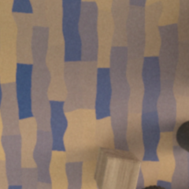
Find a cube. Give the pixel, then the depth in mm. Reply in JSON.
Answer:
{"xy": [116, 171], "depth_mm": 219}

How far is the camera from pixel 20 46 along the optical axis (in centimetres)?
21.9

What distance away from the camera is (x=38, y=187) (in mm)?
235

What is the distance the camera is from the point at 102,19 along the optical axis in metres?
0.228

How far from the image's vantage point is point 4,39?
0.707ft

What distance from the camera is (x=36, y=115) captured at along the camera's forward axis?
0.228 metres

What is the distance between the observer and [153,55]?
0.786 feet
